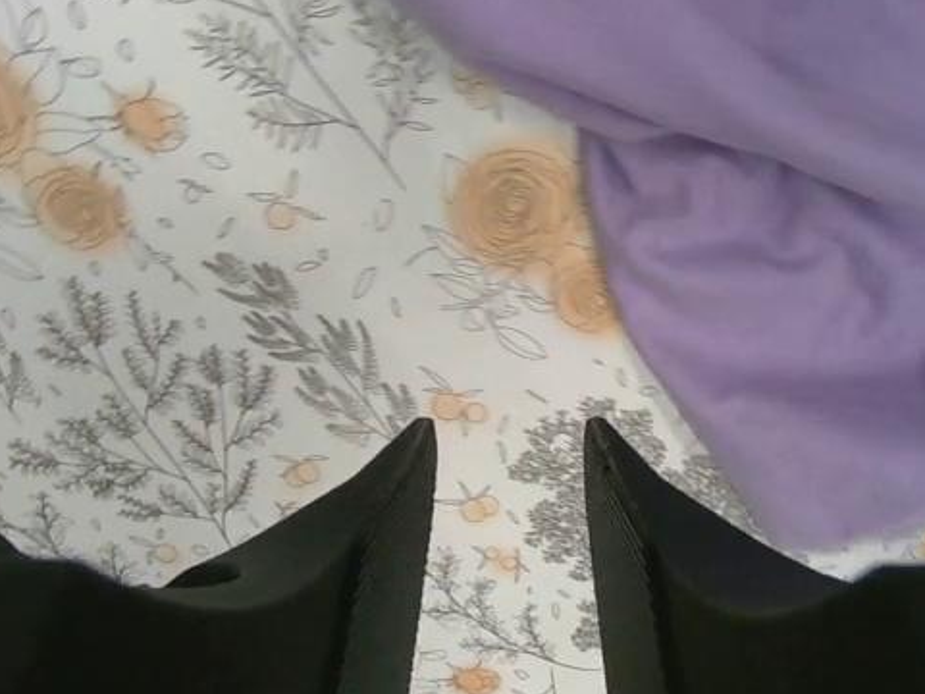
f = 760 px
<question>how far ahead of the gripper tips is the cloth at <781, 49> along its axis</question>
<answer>13.0 centimetres.</answer>
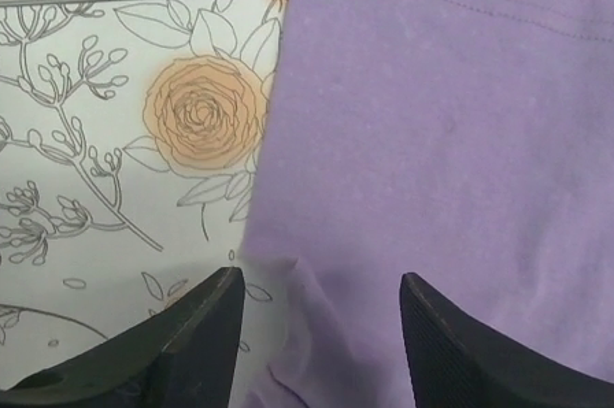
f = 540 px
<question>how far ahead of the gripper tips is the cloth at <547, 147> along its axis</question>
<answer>5.8 centimetres.</answer>
